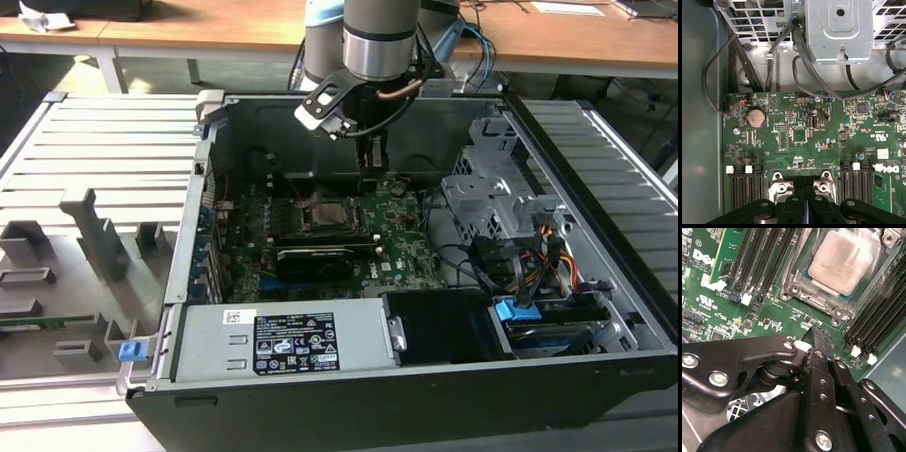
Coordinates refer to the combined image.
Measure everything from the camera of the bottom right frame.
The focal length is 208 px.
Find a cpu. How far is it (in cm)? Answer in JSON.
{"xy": [845, 260], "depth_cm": 16.6}
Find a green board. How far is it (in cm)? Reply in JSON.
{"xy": [778, 314], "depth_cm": 20.2}
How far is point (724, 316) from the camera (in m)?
0.205
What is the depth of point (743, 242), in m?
0.163
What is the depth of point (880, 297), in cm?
19.0
